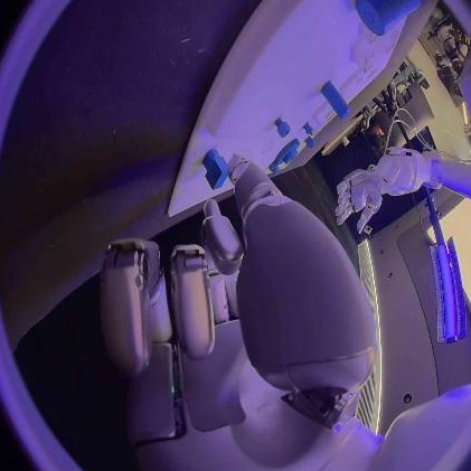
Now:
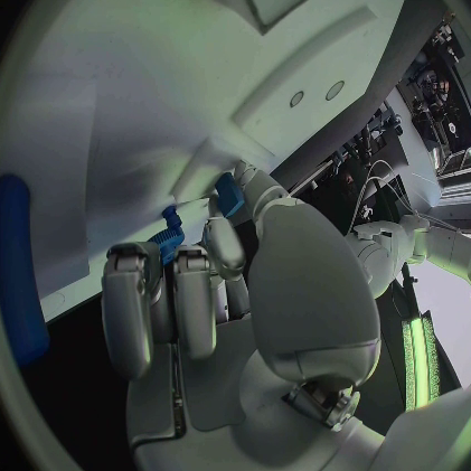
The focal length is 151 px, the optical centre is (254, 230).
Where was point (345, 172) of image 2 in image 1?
[375, 127]
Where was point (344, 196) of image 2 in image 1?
[375, 150]
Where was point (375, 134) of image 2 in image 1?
[401, 88]
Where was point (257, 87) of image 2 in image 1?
[348, 80]
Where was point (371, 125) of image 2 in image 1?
[397, 80]
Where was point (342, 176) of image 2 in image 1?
[373, 130]
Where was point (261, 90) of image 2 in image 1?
[349, 80]
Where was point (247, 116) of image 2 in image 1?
[345, 89]
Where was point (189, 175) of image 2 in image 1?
[323, 108]
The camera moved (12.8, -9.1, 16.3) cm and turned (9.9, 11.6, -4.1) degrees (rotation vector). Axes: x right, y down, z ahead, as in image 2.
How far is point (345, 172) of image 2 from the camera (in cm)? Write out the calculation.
In image 1: (375, 127)
Lens distortion: too large to triangulate
Estimated depth: about 151.2 cm
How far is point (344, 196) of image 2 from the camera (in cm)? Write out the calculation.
In image 1: (375, 150)
Lens distortion: too large to triangulate
Estimated depth: about 171.8 cm
